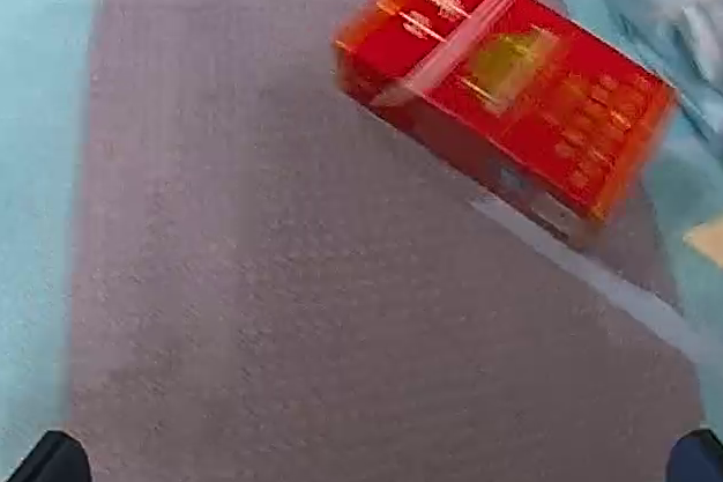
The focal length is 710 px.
Give the true size of the red box along its longest axis. 8.8 centimetres.
How far back from the lens is the red box? Roughly 19.2 centimetres.
